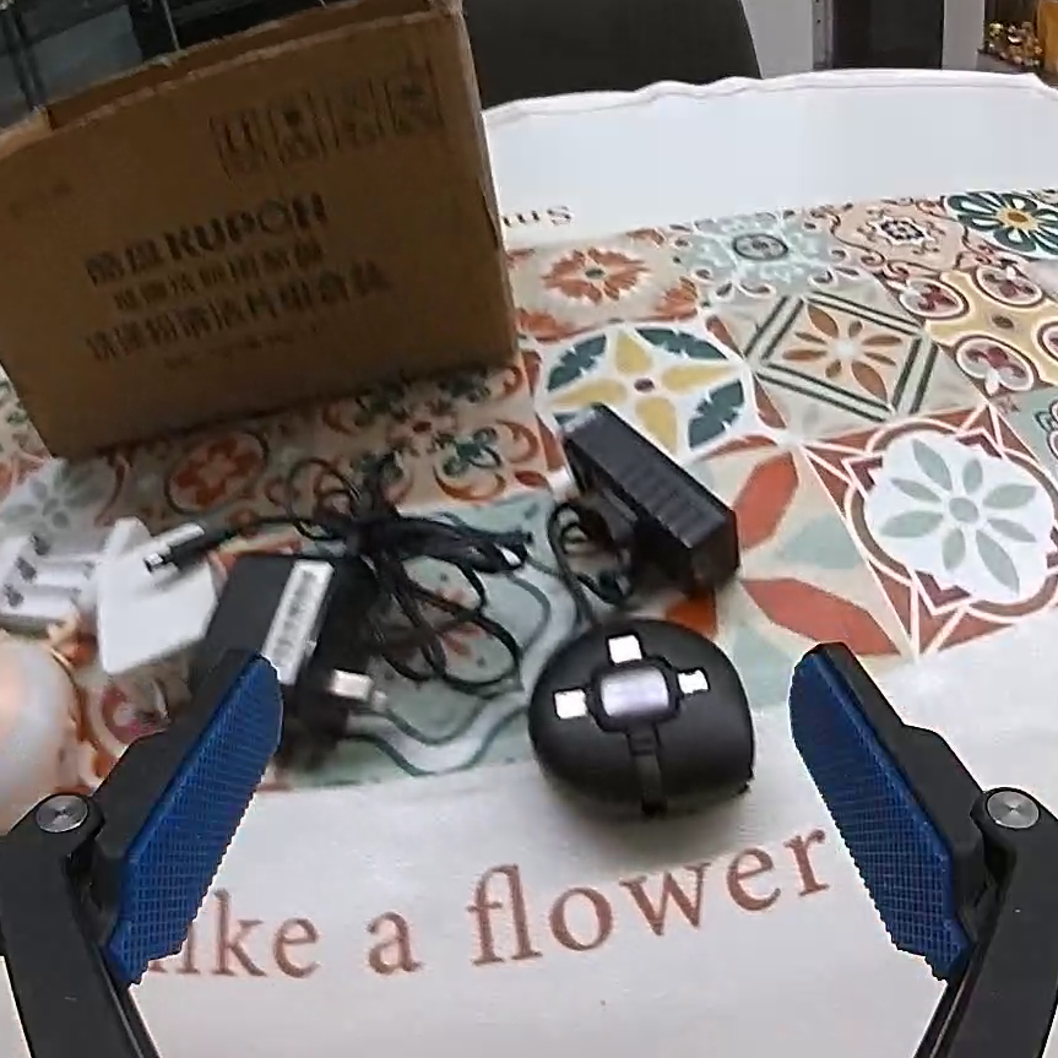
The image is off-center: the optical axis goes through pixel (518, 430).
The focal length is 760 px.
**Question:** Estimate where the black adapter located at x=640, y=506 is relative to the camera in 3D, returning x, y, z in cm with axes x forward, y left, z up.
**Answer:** (21.8, -3.1, -1.6)

